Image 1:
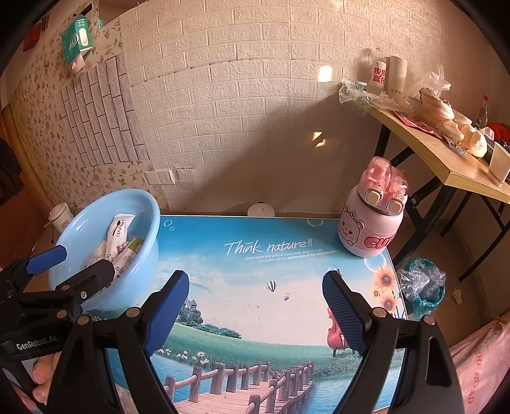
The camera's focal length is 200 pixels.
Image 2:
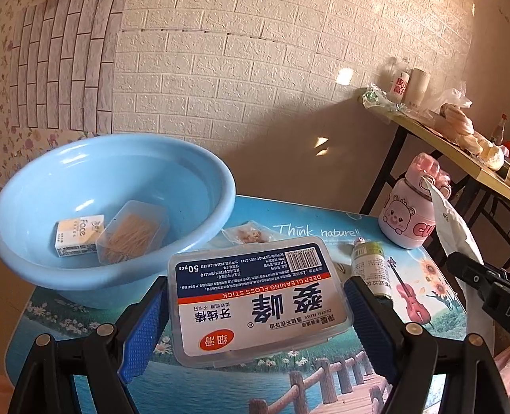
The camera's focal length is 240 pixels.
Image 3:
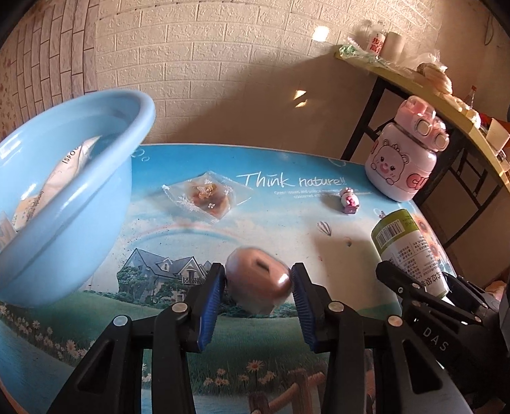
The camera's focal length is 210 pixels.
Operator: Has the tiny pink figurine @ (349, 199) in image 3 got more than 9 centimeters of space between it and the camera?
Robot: Yes
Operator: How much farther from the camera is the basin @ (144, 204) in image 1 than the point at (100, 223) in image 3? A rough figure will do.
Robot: 21 centimeters
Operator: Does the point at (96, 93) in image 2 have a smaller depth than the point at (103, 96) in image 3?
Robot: No
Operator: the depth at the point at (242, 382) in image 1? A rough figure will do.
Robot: 18 centimeters
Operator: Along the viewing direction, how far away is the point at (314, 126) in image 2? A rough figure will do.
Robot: 84 centimeters
